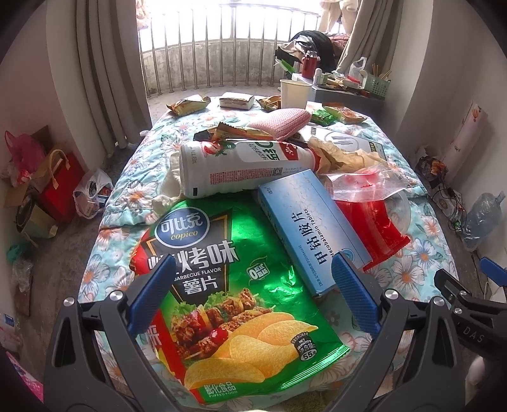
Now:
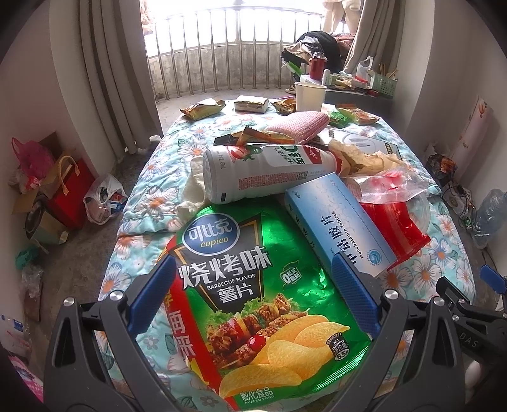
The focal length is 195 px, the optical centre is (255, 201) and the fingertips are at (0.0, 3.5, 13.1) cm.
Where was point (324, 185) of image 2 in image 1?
[298, 181]
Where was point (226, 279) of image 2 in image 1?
[192, 271]
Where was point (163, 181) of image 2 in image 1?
[144, 175]
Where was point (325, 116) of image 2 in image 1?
[306, 113]
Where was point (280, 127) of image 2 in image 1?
[260, 124]
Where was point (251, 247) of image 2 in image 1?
[219, 241]
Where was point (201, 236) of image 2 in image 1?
[172, 229]
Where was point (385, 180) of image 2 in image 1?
[360, 177]
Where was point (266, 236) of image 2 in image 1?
[235, 231]
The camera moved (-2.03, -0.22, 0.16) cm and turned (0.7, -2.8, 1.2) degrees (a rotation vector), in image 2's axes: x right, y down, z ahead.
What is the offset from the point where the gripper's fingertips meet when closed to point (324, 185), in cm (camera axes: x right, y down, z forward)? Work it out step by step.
Match in image 1: (298, 181)
Lens distortion: too large to triangulate
Estimated depth: about 21.4 cm
Right of the camera: about 8.0 cm
Down from the camera: about -1.9 cm
Offset = (right, down, depth) - fingertips = (8.0, -1.9, 21.4) - (0.0, 3.5, 13.1) = (8.0, -5.4, 8.3) cm
Is that point where the fingertips would close? no
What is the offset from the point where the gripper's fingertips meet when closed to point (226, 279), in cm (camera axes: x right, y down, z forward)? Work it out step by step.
Match in image 1: (192, 271)
Lens distortion: too large to triangulate
Estimated depth: about 14.8 cm
Right of the camera: about -2.3 cm
Down from the camera: about 6.3 cm
Offset = (right, down, depth) - fingertips = (-2.3, 6.3, 14.8) - (0.0, 3.5, 13.1) = (-2.3, 2.8, 1.7) cm
Is that point where the fingertips would close? no
